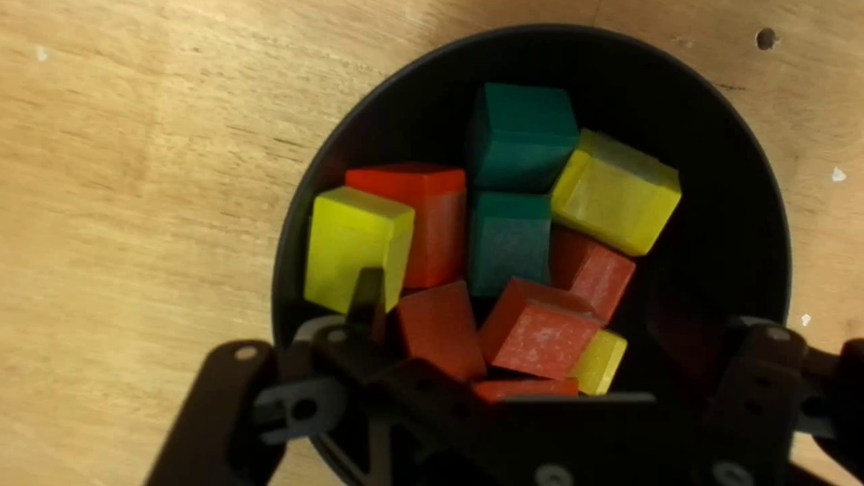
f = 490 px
(1) Edge to edge, how wide is the red block at (541, 326)? A rough figure will do. Write numbers in words.
Solution: Three centimetres
